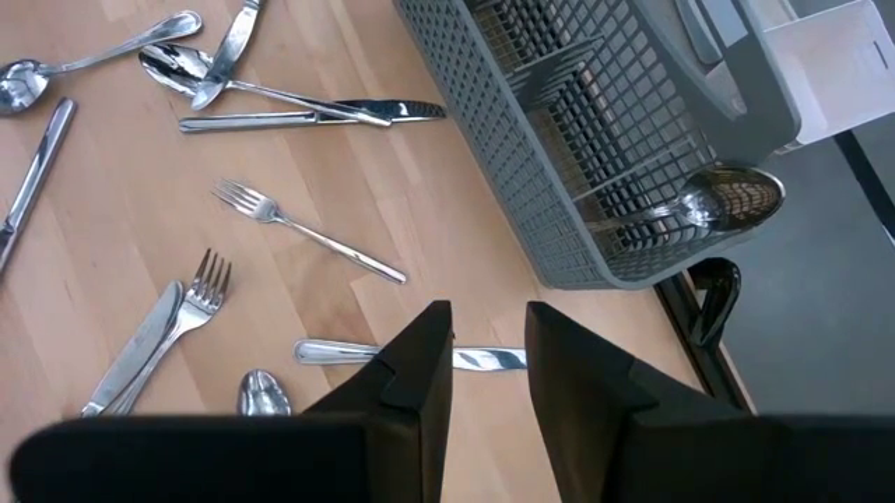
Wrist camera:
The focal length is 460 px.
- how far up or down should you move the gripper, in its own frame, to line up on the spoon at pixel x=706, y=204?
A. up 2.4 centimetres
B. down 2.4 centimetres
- B.
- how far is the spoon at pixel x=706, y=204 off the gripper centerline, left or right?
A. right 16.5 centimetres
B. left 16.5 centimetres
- A.
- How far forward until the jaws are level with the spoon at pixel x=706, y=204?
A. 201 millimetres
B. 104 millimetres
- A.
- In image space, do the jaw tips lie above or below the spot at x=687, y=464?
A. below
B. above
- B.
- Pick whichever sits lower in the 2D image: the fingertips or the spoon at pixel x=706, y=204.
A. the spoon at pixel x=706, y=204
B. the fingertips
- B.
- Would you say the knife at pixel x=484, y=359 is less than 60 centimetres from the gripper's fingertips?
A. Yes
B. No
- A.
